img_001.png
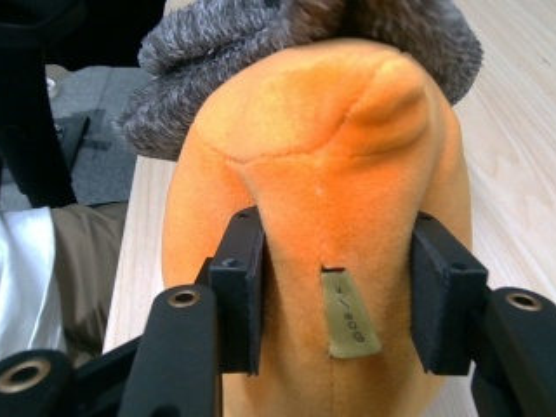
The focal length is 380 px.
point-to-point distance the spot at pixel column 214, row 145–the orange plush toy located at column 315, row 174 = 2.9cm
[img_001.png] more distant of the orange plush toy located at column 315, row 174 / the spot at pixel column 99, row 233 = the spot at pixel column 99, row 233
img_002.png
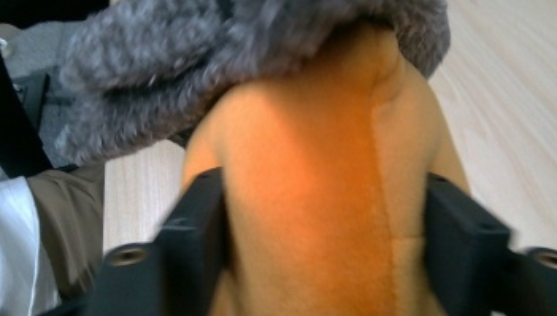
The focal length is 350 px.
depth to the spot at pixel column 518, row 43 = 29.2cm
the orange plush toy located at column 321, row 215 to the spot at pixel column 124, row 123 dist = 8.3cm
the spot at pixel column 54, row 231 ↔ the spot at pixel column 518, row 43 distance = 43.1cm
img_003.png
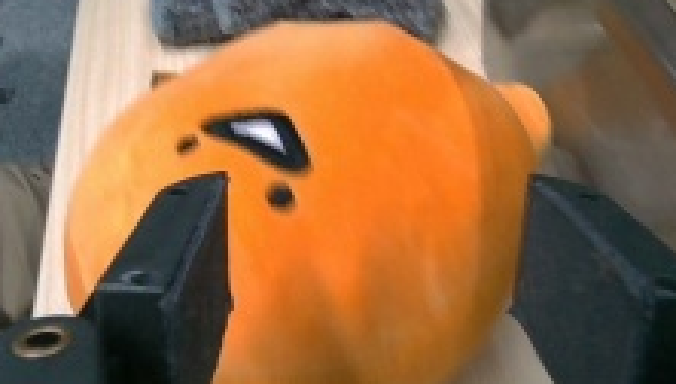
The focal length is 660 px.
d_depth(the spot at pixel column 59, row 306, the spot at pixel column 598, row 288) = 16.5cm
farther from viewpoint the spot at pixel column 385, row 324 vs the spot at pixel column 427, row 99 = the spot at pixel column 427, row 99
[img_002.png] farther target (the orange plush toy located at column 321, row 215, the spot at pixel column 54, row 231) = the spot at pixel column 54, row 231
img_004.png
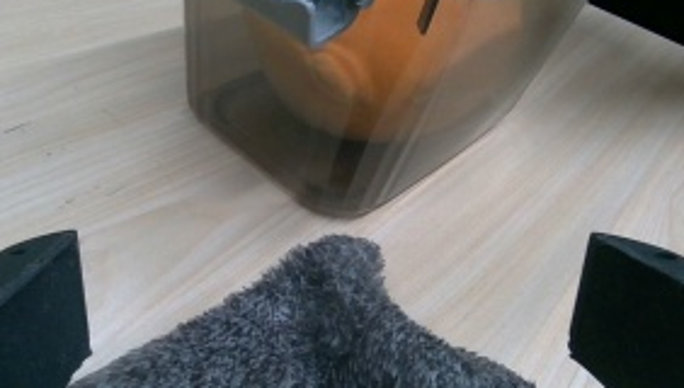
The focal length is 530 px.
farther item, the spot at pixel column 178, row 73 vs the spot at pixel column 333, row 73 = the spot at pixel column 178, row 73
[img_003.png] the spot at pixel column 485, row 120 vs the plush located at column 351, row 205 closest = the plush located at column 351, row 205
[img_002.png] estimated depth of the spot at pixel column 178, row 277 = 6.9cm
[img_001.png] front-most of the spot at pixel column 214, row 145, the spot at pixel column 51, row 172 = the spot at pixel column 214, row 145
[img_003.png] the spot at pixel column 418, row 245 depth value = 15.3cm
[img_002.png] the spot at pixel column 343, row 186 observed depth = 7.9cm
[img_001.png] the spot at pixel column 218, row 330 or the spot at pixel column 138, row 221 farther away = the spot at pixel column 138, row 221
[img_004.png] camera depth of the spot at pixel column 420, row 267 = 24.9cm
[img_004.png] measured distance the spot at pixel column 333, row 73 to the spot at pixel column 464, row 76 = 6.2cm
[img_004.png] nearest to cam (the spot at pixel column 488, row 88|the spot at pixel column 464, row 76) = the spot at pixel column 464, row 76
